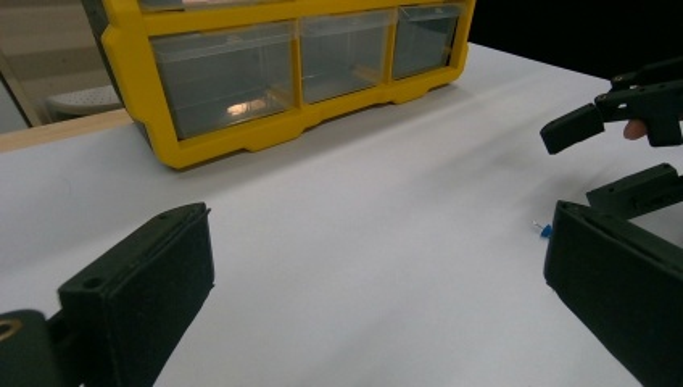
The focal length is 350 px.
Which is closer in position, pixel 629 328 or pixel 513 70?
pixel 629 328

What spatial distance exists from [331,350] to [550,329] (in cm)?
11.8

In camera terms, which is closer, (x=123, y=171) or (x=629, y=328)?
(x=629, y=328)

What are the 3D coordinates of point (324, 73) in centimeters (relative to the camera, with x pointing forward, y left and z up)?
(34.7, 1.5, 11.9)

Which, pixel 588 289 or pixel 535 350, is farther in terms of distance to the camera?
pixel 535 350

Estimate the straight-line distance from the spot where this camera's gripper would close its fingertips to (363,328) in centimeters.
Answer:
9.6

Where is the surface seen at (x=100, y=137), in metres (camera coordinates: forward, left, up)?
(0.337, 0.233, 0.053)

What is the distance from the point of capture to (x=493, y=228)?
25.0cm

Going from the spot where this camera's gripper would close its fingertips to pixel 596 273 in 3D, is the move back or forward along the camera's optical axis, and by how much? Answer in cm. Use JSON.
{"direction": "back", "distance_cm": 3.5}

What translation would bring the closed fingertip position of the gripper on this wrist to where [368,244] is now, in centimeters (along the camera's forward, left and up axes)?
(12.1, -0.8, -2.8)

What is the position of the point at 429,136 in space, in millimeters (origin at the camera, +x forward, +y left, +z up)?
(357, -92, 58)

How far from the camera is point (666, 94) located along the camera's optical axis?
0.723ft

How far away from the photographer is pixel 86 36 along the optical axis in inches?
43.72

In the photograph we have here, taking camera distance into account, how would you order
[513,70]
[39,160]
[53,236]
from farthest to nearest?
[513,70] → [39,160] → [53,236]

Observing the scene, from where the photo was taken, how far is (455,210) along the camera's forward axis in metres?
0.264

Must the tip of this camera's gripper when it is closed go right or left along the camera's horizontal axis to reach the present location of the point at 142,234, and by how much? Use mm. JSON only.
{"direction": "left", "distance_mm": 49}

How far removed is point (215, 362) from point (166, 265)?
0.415ft

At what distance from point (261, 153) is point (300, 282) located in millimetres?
154

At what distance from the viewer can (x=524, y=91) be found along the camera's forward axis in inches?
18.59

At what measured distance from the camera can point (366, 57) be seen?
36.9cm

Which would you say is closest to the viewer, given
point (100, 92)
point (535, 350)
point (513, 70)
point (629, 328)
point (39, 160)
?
point (629, 328)

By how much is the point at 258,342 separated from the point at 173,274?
125mm

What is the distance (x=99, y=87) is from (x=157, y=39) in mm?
1196

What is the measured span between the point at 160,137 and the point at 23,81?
121.8cm

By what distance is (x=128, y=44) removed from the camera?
8.71 inches

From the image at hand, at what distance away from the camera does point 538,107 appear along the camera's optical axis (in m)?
0.426

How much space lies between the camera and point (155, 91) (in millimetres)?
243
